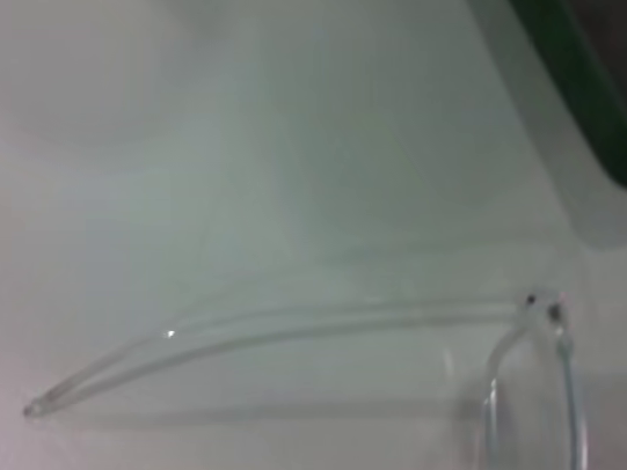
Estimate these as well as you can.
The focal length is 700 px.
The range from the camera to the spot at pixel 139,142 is 23.9 cm.
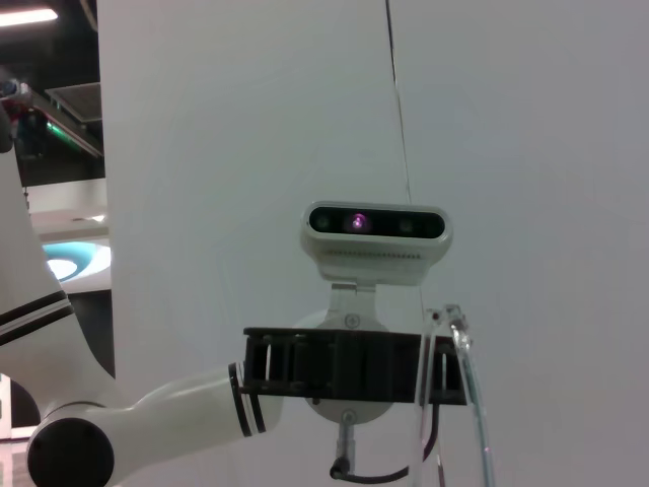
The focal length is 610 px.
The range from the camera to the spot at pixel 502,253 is 77.4 cm.
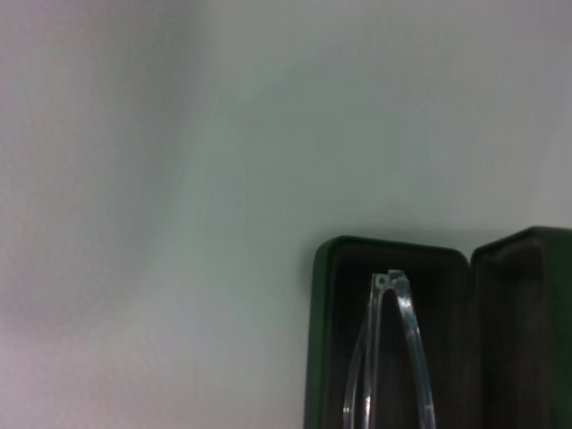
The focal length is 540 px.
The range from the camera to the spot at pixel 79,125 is 22.3 cm.
